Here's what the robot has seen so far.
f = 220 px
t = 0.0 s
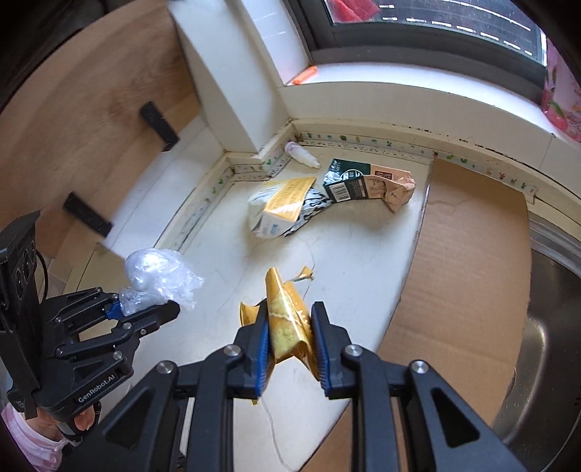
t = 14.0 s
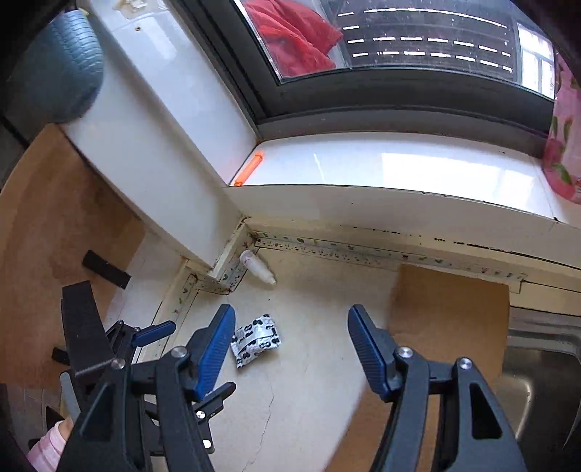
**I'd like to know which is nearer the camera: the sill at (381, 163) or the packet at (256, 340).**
the sill

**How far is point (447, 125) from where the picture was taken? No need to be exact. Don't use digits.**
eight inches

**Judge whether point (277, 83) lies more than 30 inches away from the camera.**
no

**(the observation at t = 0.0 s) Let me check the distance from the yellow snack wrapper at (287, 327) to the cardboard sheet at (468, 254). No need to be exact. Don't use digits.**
nine inches

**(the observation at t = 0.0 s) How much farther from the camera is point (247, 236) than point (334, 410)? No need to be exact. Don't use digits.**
six inches

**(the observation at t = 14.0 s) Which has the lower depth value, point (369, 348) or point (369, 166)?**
point (369, 348)

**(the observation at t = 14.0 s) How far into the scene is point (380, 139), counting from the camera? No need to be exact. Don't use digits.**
ten inches

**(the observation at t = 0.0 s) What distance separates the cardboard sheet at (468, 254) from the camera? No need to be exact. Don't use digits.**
seven inches

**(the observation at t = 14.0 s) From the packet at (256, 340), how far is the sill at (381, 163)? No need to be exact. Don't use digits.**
ten inches

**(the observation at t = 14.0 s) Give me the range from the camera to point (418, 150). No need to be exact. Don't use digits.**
eight inches

